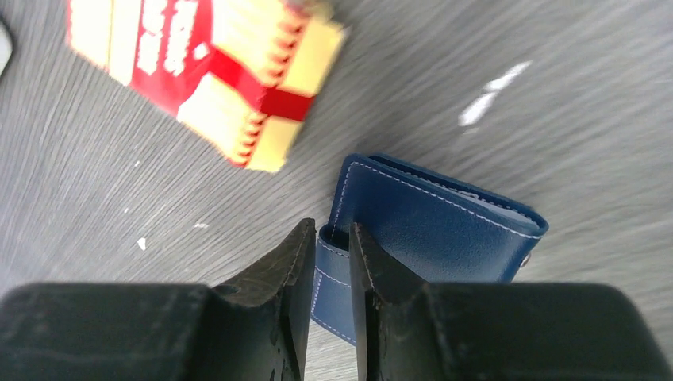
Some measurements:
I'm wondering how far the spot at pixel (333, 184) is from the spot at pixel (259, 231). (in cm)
5.8
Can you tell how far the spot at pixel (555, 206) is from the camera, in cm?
12.7
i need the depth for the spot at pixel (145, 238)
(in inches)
9.1
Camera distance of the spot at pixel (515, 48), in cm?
10.7
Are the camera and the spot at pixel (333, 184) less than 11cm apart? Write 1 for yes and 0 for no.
0
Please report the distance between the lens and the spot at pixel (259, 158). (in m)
0.138
